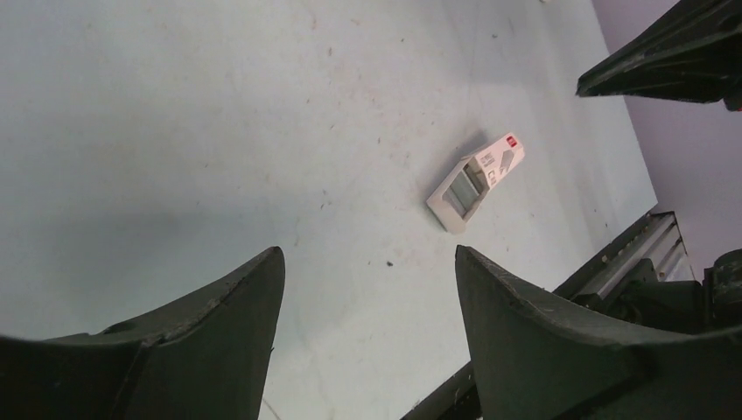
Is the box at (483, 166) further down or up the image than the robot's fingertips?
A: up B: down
A
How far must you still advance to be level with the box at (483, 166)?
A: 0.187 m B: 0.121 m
B
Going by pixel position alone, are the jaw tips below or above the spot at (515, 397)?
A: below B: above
B
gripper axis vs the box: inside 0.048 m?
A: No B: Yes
A
